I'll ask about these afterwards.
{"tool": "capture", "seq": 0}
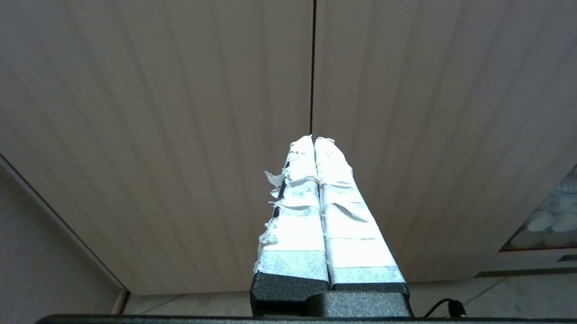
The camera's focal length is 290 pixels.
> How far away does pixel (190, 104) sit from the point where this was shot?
35.3 centimetres
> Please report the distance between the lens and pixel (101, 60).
31.3 centimetres
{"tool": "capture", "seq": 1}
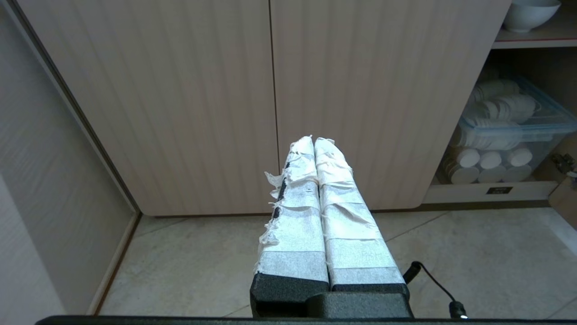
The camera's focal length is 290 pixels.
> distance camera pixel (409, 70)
58.4 centimetres
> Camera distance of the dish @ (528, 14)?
65.5 centimetres
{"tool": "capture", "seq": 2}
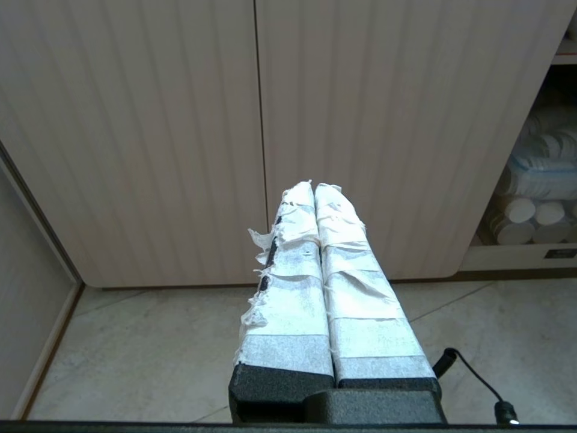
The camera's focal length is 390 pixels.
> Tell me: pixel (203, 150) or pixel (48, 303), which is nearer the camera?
pixel (203, 150)
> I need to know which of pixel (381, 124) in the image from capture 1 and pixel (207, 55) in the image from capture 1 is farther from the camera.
pixel (381, 124) in the image from capture 1
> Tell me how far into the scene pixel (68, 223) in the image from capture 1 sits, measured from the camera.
66.1 centimetres
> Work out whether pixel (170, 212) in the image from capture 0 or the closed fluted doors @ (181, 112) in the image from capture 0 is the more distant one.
pixel (170, 212) in the image from capture 0
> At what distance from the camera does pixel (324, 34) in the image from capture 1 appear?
53.2 centimetres
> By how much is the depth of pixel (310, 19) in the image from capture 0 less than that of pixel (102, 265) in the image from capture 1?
46.9 centimetres
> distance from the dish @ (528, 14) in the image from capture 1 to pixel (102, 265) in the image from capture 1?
119.9 centimetres
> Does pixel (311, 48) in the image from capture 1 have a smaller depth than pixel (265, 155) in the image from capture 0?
no
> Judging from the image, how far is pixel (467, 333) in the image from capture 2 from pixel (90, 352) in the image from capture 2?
81.1 centimetres
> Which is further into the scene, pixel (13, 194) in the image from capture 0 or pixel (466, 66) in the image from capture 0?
pixel (13, 194) in the image from capture 0
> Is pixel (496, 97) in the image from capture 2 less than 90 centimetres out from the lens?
yes
